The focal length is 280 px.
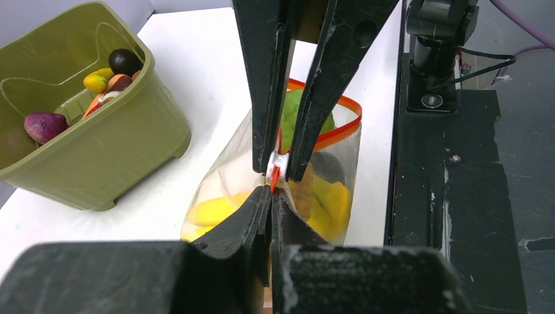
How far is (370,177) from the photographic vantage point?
40.6cm

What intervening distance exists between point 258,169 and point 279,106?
3.5 centimetres

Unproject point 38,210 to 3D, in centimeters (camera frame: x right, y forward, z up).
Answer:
(-45.0, 52.1, -9.3)

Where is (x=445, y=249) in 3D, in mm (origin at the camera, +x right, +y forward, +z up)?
(194, 332, -105)

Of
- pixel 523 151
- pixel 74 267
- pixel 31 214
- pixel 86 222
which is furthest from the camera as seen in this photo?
pixel 31 214

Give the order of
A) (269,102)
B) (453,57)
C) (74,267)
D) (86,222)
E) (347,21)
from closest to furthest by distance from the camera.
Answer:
(74,267) < (347,21) < (269,102) < (453,57) < (86,222)

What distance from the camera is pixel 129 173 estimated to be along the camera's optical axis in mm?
449

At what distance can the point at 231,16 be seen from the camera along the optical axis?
73.1 centimetres

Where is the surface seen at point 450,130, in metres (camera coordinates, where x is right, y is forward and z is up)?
(0.247, 0.412, 0.044)

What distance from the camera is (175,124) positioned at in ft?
1.521

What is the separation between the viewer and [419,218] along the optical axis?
0.359 m

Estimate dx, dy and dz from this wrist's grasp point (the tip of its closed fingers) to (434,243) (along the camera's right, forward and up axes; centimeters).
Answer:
(18.9, 19.0, -8.4)

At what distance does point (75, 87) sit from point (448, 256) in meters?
0.788

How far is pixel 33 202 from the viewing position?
534 mm

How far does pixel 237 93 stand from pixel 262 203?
1.569ft

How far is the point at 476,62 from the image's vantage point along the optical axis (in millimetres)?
465

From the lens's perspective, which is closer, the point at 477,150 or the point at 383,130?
the point at 477,150

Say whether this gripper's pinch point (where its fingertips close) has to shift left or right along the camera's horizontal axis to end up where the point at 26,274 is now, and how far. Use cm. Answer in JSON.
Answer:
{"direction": "left", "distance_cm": 2.4}

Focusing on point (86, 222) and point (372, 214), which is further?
point (86, 222)

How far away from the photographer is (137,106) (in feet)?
1.273

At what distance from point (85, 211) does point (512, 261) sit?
0.626m

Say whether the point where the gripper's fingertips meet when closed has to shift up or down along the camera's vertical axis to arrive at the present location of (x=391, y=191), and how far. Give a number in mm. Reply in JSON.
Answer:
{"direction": "down", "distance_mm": 26}

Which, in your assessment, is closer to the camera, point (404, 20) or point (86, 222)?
point (86, 222)

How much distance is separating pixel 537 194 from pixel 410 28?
269mm

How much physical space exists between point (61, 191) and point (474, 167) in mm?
572

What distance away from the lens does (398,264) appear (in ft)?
0.106

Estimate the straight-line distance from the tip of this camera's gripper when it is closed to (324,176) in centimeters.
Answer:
4.4
